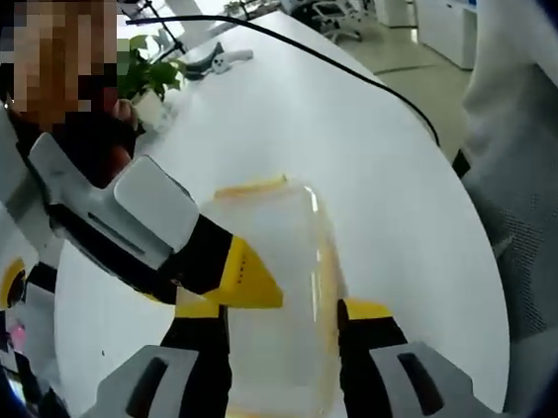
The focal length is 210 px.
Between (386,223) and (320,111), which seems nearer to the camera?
(386,223)

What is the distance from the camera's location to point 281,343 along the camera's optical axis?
0.163m

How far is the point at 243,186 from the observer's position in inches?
10.33

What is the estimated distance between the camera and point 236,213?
24.8 centimetres

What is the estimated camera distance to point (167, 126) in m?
0.457

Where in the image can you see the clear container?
(278, 351)

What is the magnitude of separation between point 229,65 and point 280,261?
24.18 inches

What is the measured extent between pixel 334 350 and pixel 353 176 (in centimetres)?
17.6

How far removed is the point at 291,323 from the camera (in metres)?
0.170

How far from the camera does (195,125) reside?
1.311 feet

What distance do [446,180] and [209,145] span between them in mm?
356

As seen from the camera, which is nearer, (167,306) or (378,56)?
(167,306)

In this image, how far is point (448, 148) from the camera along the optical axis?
38.74 inches

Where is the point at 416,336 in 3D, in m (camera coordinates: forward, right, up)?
(0.125, 0.115, -0.109)

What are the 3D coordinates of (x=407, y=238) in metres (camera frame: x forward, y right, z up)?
(0.168, 0.119, -0.028)

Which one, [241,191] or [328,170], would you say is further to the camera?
[241,191]

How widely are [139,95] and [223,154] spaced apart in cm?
33.3

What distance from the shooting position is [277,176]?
0.832 feet
